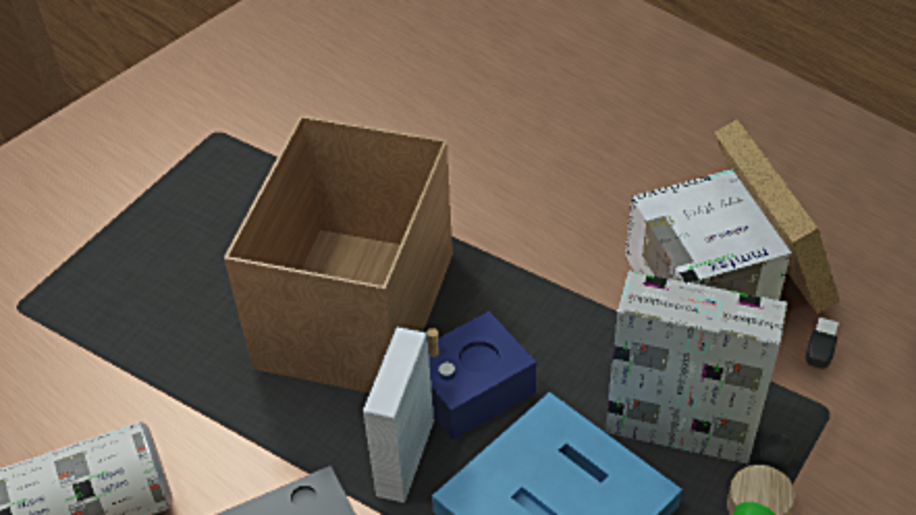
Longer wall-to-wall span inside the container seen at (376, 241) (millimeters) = 155 mm
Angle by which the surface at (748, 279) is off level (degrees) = 90°
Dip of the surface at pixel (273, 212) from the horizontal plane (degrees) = 90°
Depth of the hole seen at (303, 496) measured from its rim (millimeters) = 5 mm
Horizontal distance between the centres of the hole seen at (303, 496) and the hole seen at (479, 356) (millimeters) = 165 mm
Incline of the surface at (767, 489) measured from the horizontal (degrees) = 0°
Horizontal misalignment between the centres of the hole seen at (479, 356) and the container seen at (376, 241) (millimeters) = 131 mm
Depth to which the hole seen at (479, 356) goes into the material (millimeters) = 6 mm
